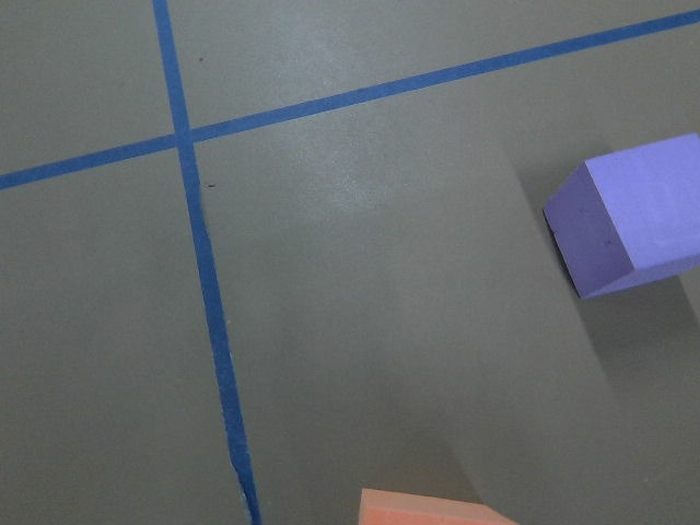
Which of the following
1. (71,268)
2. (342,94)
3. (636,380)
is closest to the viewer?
(636,380)

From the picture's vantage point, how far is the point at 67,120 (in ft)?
1.069

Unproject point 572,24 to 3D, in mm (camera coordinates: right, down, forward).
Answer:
(152, -161, 344)

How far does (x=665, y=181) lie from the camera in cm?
24.1

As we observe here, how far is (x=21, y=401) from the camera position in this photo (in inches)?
10.75

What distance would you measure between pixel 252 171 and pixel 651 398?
10.27 inches

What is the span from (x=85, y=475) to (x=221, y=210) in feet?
0.526

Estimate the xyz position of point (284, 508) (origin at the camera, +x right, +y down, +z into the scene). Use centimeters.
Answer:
(-3.3, 12.6, 25.6)

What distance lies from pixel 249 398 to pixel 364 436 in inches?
2.55

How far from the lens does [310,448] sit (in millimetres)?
264

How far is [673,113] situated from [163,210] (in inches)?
12.88

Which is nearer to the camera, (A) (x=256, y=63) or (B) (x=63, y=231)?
(B) (x=63, y=231)

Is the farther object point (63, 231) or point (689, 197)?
point (63, 231)

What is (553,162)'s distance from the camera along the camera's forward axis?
1.025ft

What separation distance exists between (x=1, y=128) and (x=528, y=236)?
33.9 cm

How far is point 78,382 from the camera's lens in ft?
0.905

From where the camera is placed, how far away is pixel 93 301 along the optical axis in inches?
11.40

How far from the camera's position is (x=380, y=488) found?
0.258 m

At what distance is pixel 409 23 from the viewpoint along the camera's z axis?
346 mm

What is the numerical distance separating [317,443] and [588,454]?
0.141m

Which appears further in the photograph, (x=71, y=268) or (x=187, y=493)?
(x=71, y=268)

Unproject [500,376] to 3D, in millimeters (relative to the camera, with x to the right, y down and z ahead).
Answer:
(81, 63, 274)

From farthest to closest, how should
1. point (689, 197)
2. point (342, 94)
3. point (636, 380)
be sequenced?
point (342, 94) > point (636, 380) > point (689, 197)
